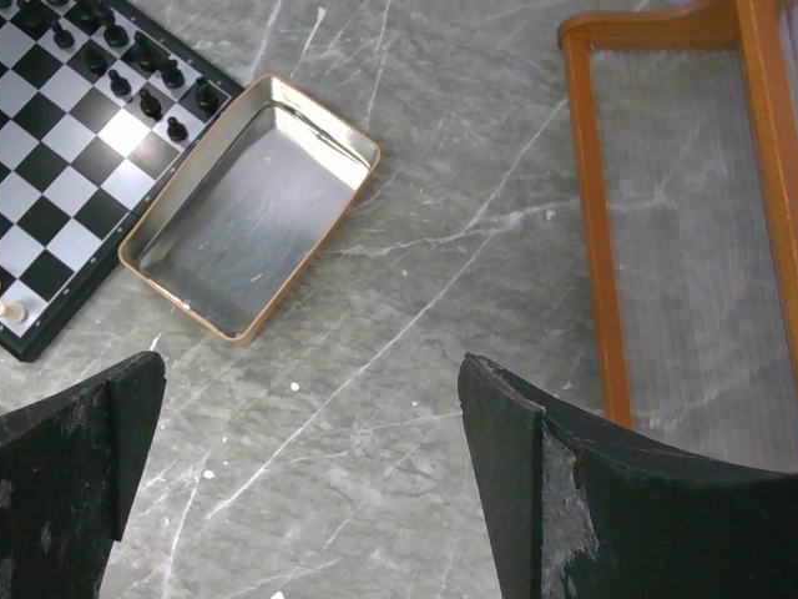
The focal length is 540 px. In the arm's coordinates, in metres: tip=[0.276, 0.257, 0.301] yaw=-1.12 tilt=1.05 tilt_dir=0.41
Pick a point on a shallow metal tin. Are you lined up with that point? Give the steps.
Shallow metal tin: at (245, 212)
Going straight down, the gripper lands at: (303, 386)
Gap right in the image: about -0.049 m
Gap up in the image: about 0.142 m
Image right, in the arm's axes = (cos(yaw), sin(yaw)) = (cos(-1.12), sin(-1.12)) = (0.436, -0.900)
Image up, in the arm's axes = (-sin(yaw), cos(yaw)) = (0.900, 0.436)
Move = gap right * image right + gap up * image up = -0.049 * (0.436, -0.900) + 0.142 * (0.900, 0.436) = (0.106, 0.106) m
New position = tip + move = (0.276, 0.257) + (0.106, 0.106) = (0.382, 0.363) m
Distance to move = sqrt(0.106^2 + 0.106^2) = 0.150 m
Lined up (within 0.02 m)? 0.150 >= 0.02, so no
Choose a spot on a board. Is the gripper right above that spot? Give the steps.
Board: at (10, 121)
Going straight down, the gripper lands at: (303, 386)
Gap right in the image: about -0.241 m
Gap up in the image: about 0.212 m
Image right, in the arm's axes = (cos(yaw), sin(yaw)) = (cos(-1.12), sin(-1.12)) = (0.436, -0.900)
Image up, in the arm's axes = (-sin(yaw), cos(yaw)) = (0.900, 0.436)
Move = gap right * image right + gap up * image up = -0.241 * (0.436, -0.900) + 0.212 * (0.900, 0.436) = (0.086, 0.309) m
New position = tip + move = (0.276, 0.257) + (0.086, 0.309) = (0.362, 0.566) m
Distance to move = sqrt(0.086^2 + 0.309^2) = 0.321 m
Lined up (within 0.02 m)? 0.321 >= 0.02, so no
